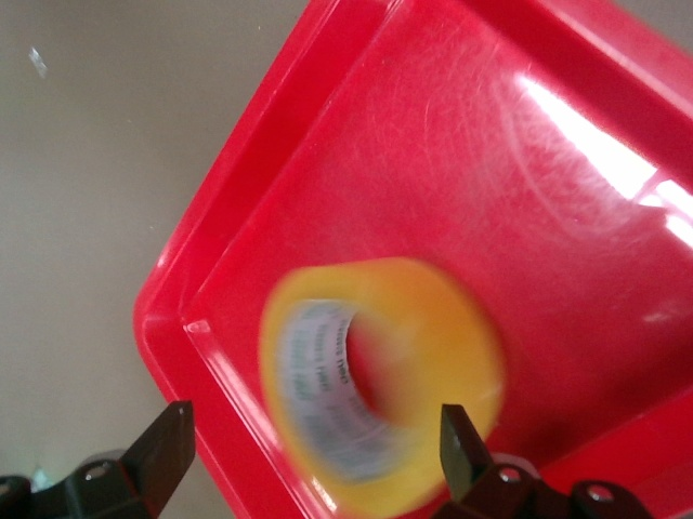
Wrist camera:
depth at the point at (x=331, y=320): 22.0 cm
depth at the point at (x=433, y=304): 18.6 cm
depth at the point at (x=87, y=251): 39.3 cm
